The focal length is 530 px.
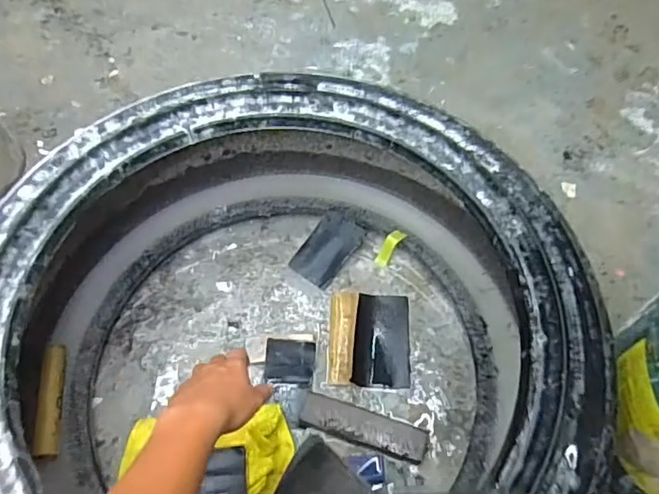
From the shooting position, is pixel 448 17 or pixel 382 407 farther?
pixel 448 17

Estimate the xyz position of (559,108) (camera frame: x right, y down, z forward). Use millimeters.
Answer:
(430, -258, 989)

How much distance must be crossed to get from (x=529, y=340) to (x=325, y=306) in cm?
32.8

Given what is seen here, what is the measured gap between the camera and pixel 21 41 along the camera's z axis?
3.587 feet

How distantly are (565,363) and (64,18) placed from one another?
1.17 metres

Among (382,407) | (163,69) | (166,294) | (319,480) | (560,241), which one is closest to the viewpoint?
(319,480)

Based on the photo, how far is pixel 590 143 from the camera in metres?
0.95

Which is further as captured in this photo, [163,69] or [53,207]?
[163,69]

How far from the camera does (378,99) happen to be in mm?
648

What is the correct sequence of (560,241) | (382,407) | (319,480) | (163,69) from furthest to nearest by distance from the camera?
1. (163,69)
2. (382,407)
3. (560,241)
4. (319,480)

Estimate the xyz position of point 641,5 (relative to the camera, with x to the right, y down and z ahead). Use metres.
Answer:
(0.679, -0.526, 1.153)

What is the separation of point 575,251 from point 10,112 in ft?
3.23

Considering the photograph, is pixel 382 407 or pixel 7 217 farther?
pixel 382 407

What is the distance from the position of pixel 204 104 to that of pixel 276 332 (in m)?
0.33

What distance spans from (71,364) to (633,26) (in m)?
1.24

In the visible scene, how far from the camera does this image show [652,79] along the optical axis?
1.03 metres

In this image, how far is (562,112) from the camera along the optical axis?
984 millimetres

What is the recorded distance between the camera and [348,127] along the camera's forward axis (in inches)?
25.93

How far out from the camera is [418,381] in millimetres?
731

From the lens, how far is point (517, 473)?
1.474 feet

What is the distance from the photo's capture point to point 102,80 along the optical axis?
1.04 m

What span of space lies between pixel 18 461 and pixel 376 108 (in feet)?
1.71

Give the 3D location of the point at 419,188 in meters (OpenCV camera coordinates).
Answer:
(0.141, -0.091, 0.830)
